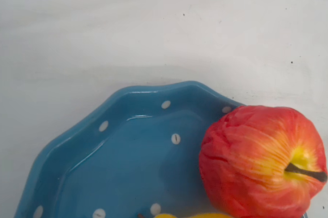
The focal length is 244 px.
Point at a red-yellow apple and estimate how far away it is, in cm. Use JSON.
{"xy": [257, 164], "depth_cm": 11.6}
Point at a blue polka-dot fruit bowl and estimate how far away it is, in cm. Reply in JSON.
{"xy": [77, 176], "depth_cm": 13.2}
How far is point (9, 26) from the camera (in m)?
0.144
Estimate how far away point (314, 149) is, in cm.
13.2
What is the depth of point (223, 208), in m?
0.141
